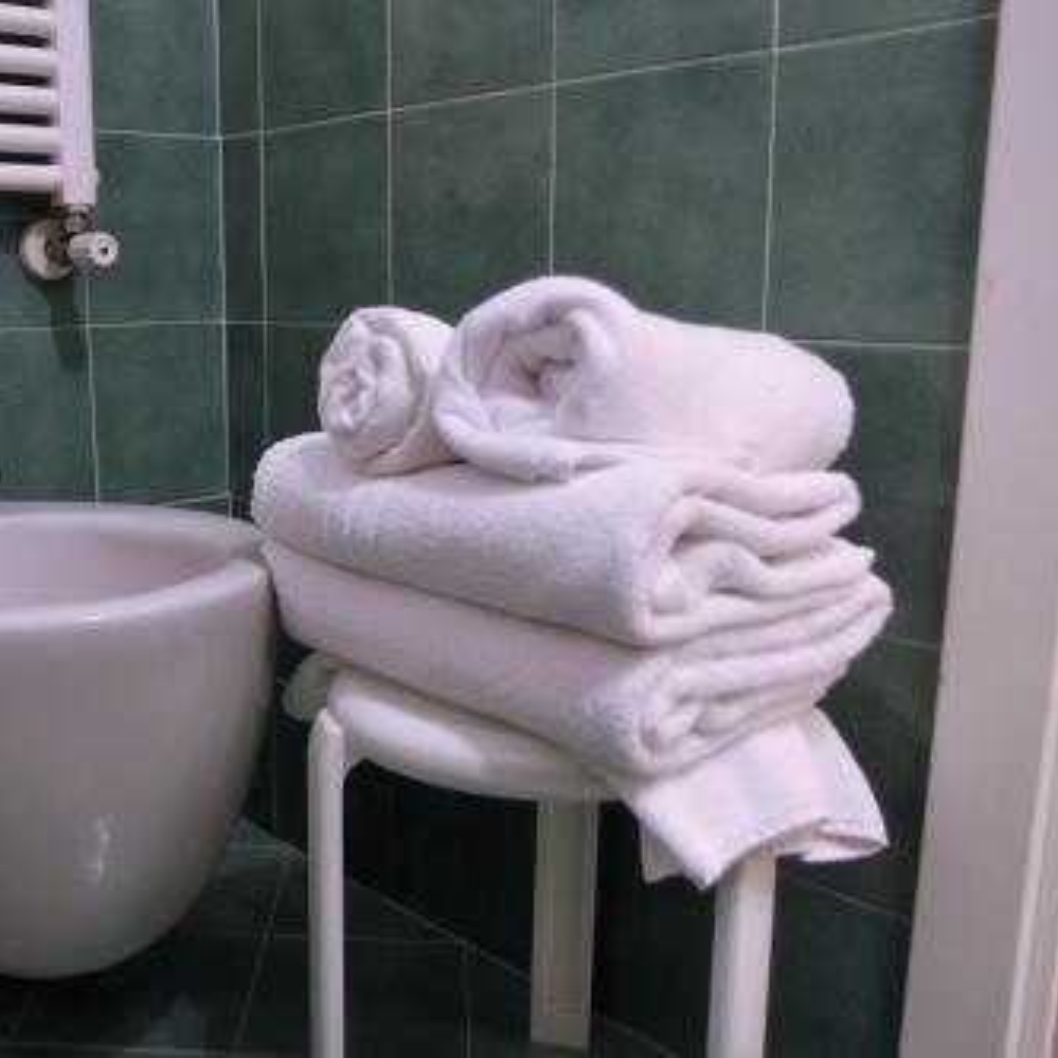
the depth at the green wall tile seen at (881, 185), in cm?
roughly 122.5 cm
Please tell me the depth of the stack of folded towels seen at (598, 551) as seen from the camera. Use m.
roughly 1.033 m
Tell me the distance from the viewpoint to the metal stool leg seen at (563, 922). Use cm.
roughly 144.2 cm
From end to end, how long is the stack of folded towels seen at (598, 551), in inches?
roughly 17.4 in
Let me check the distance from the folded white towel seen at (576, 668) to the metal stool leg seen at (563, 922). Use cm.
roughly 43.6 cm
